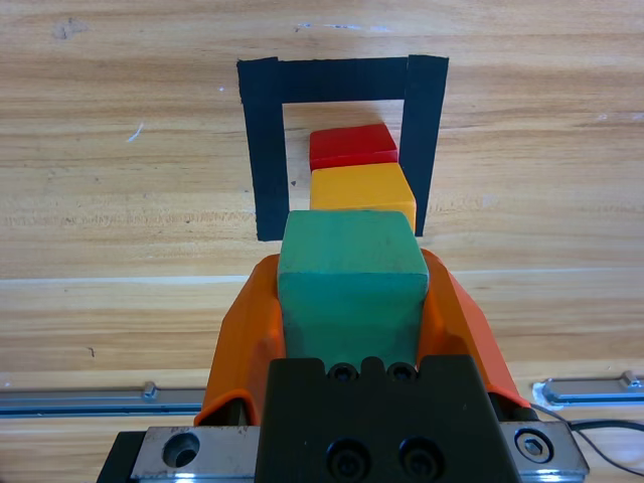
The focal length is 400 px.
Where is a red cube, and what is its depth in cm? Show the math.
Pixel: (365, 145)
Edges: (310, 150), (393, 141)
Size in the image = √((393 - 310)² + (150 - 141)²) = 83 px
Actual size ≈ 3.9 cm
Distance from the camera = focal length × actual size / size in the image = 400 × 3.9 / 83 = 18.8 cm
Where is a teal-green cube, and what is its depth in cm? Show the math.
Pixel: (352, 272)
Edges: (278, 290), (427, 290)
Size in the image = 427 - 278 = 149 px
Actual size ≈ 4.2 cm
Distance from the camera = focal length × actual size / size in the image = 400 × 4.2 / 149 = 11.3 cm
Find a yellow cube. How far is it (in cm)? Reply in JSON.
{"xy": [365, 186], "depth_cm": 15.8}
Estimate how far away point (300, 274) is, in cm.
11.0
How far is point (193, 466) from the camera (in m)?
0.073
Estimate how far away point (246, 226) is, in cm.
24.1
